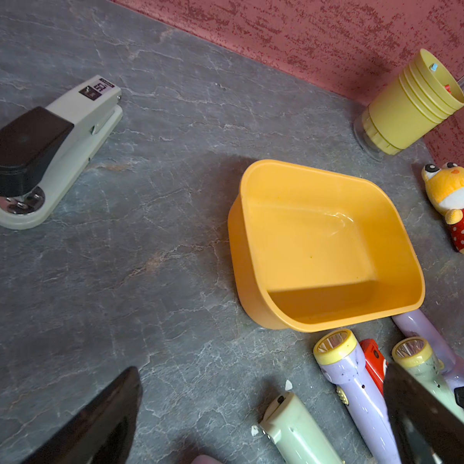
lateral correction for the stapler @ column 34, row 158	Left
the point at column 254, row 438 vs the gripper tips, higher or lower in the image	Lower
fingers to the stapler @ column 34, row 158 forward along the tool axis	11 cm
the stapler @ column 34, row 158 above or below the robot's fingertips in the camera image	Above
